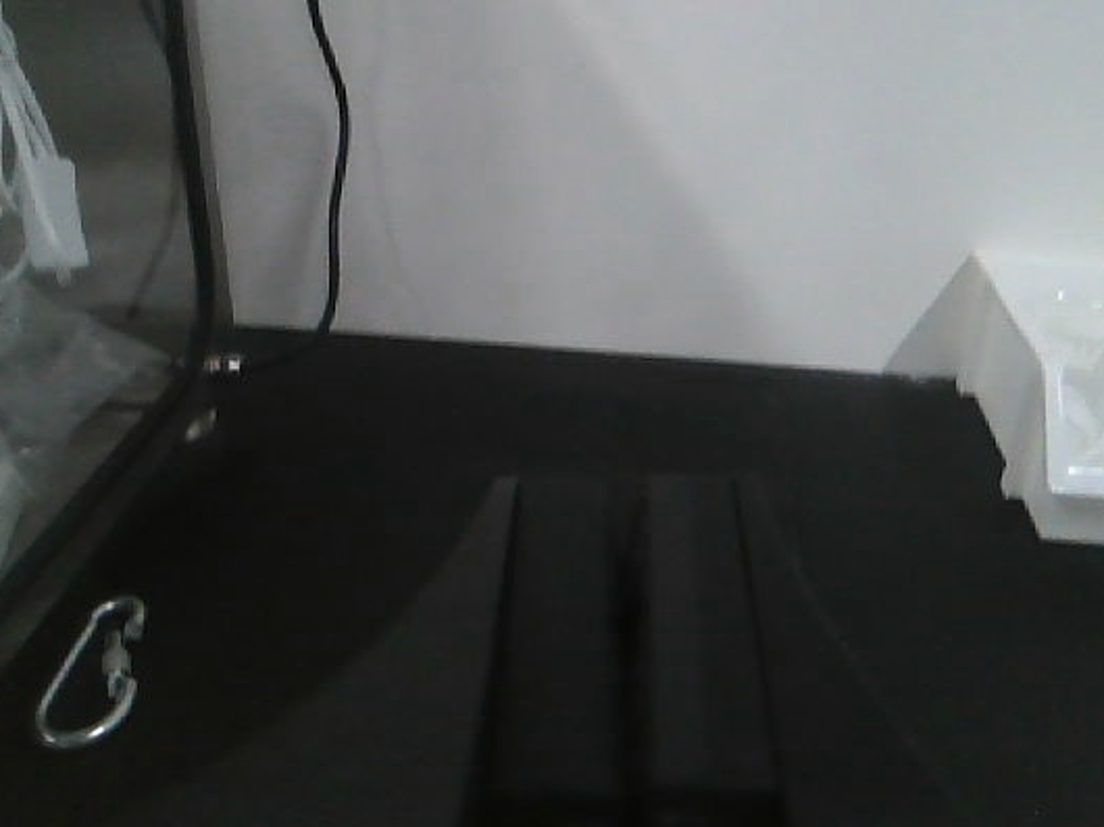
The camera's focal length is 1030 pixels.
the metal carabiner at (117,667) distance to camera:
51 centimetres
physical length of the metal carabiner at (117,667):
9 centimetres
